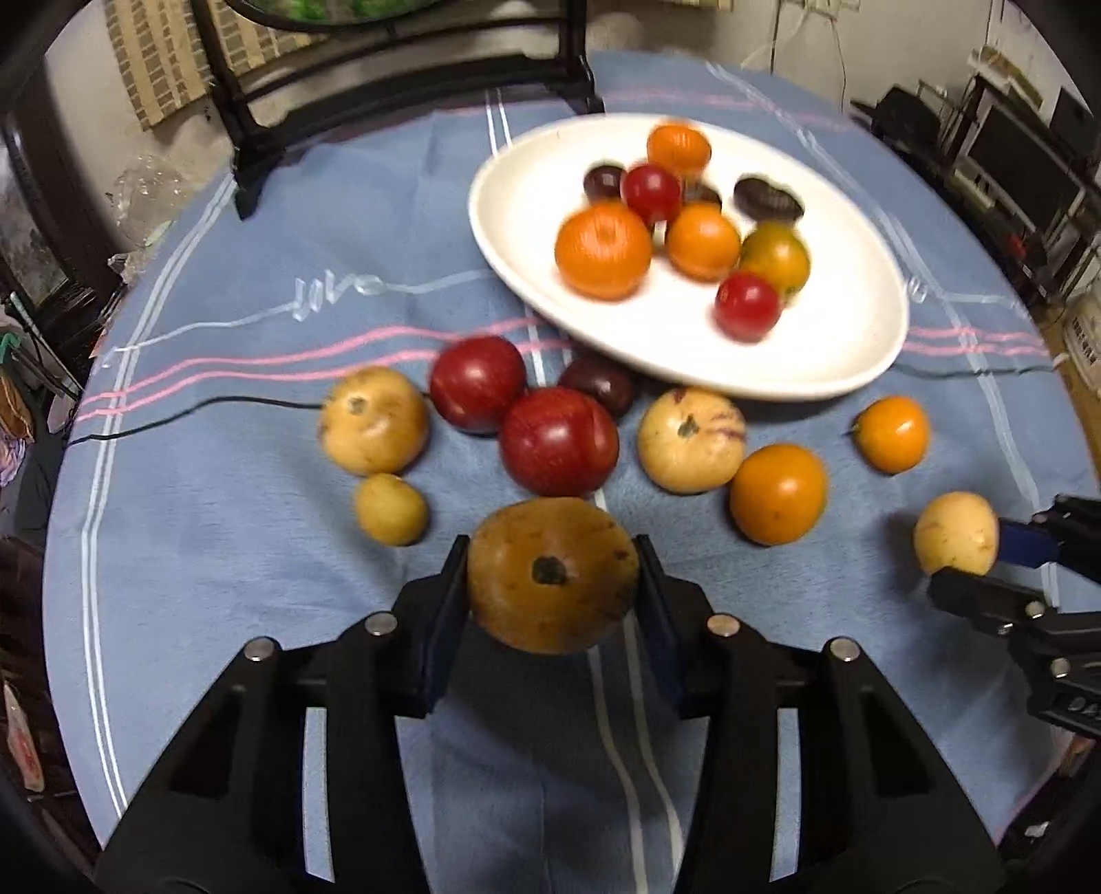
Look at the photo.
* **true distance the white plate near (843, 330) to the large fruit near (552, 569):** 20.0 centimetres
* **spatial distance the pale yellow fruit near (391, 510) to the brownish-yellow fruit near (372, 426):** 3.2 centimetres
* **depth at the white plate:** 18.3 centimetres
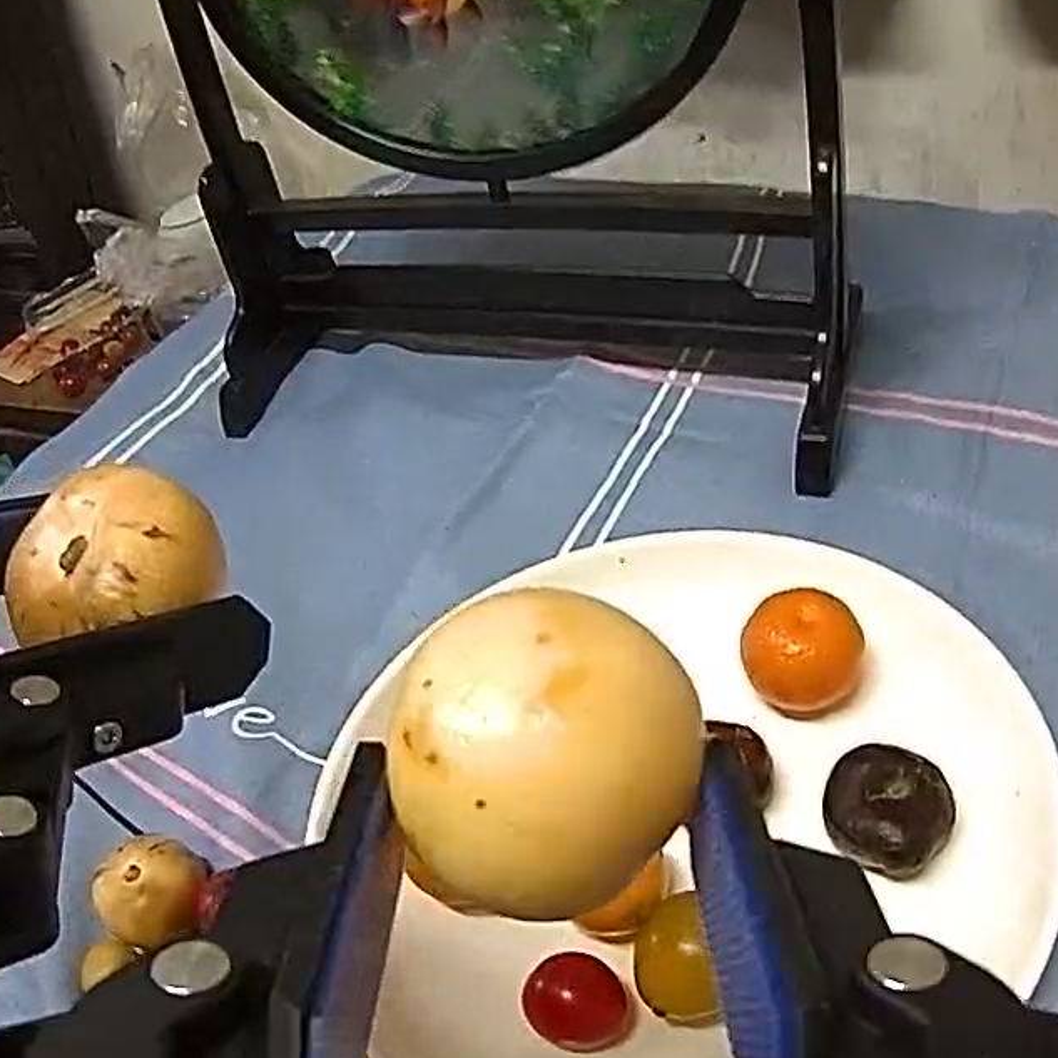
* **true distance the small orange fruit near (803, 645) to the pale yellow round fruit near (544, 744):** 26.8 centimetres
* **depth at the pale yellow round fruit near (544, 744):** 10.1 centimetres
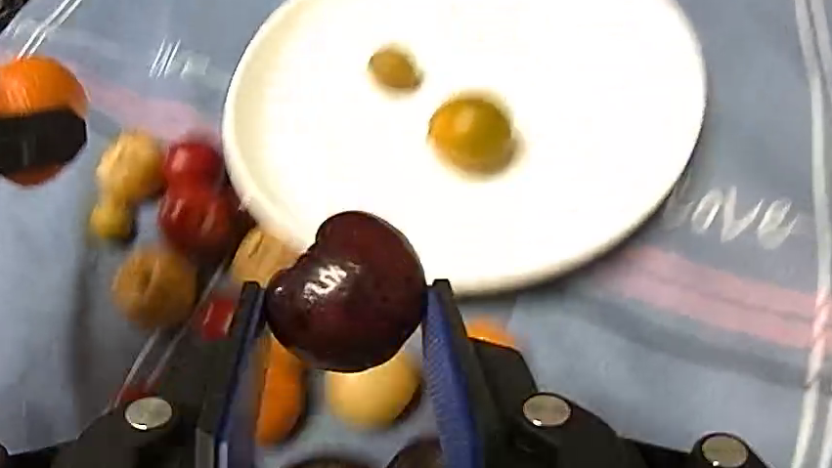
* **true distance the small fruit near (468, 128) to the white plate near (534, 18):** 12.1 centimetres
* **depth at the white plate:** 35.0 centimetres
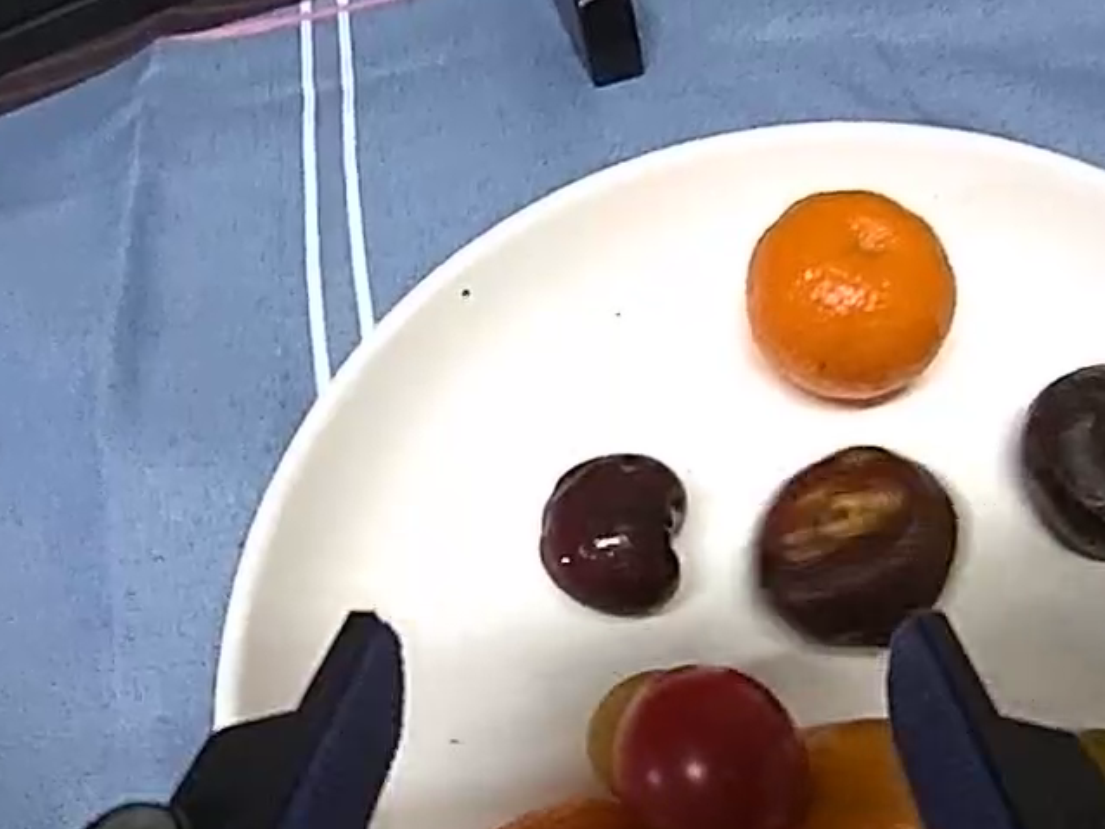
* **depth at the small orange fruit near (847, 279):** 21.4 centimetres
